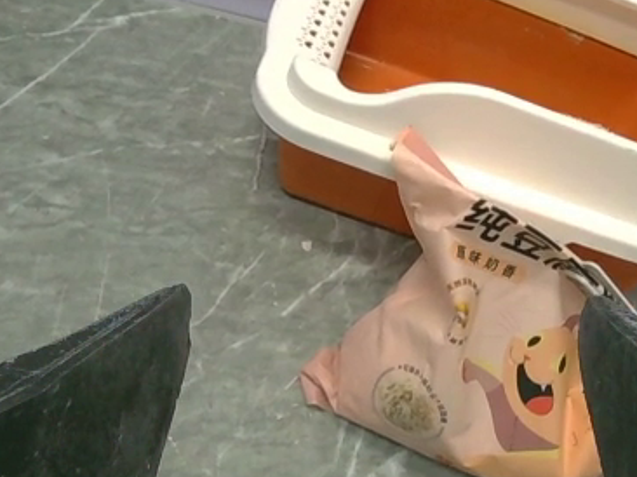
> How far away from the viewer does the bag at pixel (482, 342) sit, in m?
0.39
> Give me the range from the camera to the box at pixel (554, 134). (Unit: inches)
17
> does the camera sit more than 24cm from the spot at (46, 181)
yep
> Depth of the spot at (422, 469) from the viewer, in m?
0.45
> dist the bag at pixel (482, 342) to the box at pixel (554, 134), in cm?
15
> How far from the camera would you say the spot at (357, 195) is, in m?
0.54
